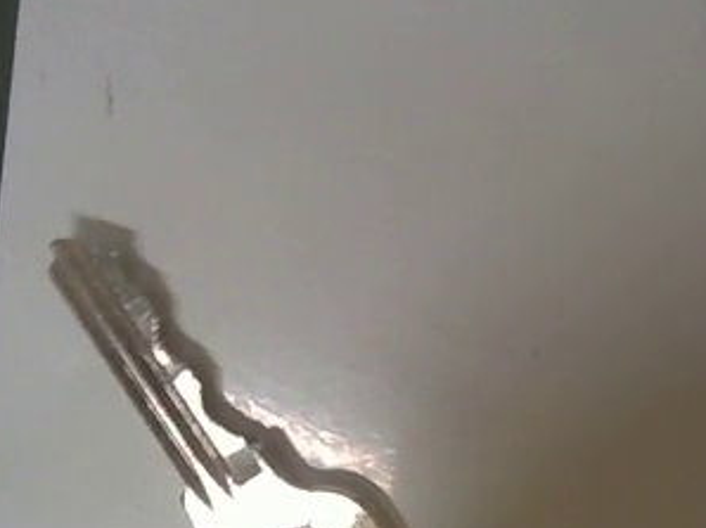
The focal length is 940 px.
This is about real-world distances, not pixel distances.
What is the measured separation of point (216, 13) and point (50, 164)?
0.024 metres

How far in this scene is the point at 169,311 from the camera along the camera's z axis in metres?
0.096

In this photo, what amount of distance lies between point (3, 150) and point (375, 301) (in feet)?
0.139

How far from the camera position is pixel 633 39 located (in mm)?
74

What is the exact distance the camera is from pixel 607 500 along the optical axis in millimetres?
83

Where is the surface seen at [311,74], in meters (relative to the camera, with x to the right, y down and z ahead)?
(-0.004, -0.017, 0.085)

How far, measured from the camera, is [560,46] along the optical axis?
0.251 ft

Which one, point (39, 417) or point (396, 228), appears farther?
point (39, 417)

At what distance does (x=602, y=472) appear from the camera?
0.271ft

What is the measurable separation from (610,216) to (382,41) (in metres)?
0.024

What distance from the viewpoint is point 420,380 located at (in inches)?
3.44

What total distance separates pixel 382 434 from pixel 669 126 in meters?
0.039

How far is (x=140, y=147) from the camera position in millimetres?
93

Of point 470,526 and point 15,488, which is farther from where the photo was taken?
point 15,488

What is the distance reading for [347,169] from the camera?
0.085 metres

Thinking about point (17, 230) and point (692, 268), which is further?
point (17, 230)

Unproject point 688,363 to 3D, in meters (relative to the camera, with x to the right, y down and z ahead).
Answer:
(0.028, 0.008, 0.078)

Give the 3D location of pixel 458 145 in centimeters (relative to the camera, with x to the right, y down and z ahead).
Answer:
(0.9, -1.0, 8.1)

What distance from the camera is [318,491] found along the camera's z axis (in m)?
0.094

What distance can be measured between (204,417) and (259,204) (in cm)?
2.4
